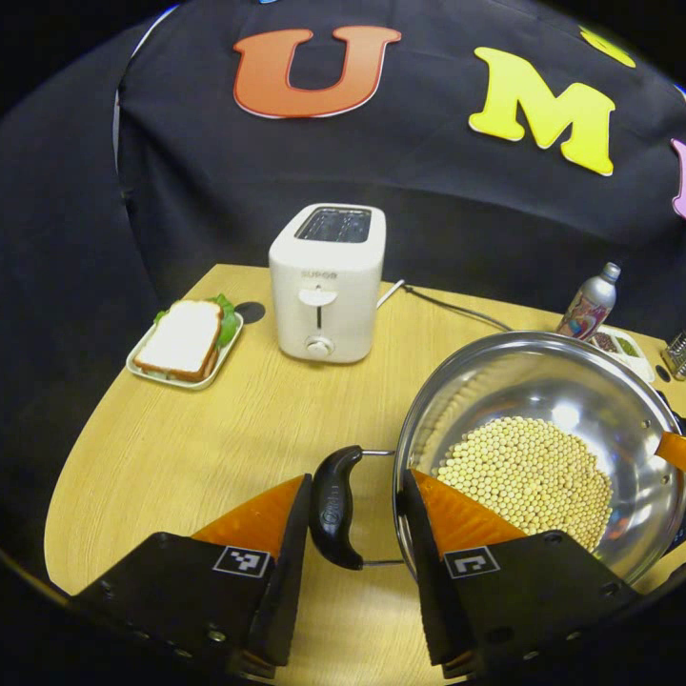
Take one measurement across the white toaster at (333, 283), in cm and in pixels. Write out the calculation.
Real size ≈ 11.4 cm
Edge pixels: (271, 277), (379, 288)
Size in pixels = √((379 - 271)² + (288 - 277)²) = 109 px
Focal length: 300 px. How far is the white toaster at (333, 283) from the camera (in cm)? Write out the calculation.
Depth = focal length × real size / size in pixels = 300 × 11.4 / 109 = 31.4 cm
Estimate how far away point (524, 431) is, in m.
0.237
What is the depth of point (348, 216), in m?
0.389
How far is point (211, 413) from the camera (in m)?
0.310
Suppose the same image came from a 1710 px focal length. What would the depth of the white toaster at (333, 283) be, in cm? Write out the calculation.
Depth = focal length × real size / size in pixels = 1710 × 11.4 / 109 = 178.8 cm
